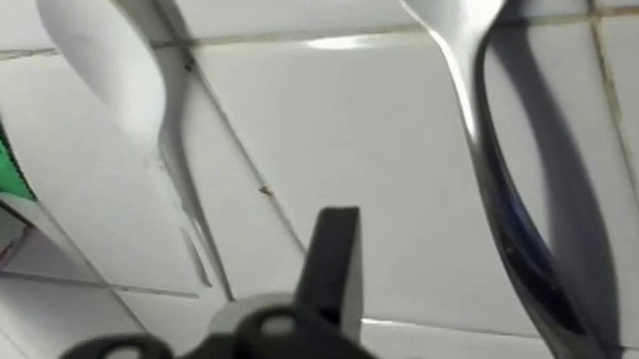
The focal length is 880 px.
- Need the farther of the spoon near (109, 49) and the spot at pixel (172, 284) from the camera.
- Given the spoon near (109, 49) and the spot at pixel (172, 284), the farther one from the lens is the spot at pixel (172, 284).
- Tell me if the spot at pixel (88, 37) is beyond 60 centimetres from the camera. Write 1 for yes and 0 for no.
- 0
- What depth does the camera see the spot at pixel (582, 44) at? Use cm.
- The depth at the spot at pixel (582, 44) is 16.9 centimetres.
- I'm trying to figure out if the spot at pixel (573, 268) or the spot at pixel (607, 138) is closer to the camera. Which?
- When the spot at pixel (573, 268) and the spot at pixel (607, 138) are compared by distance to the camera, the closer is the spot at pixel (607, 138).
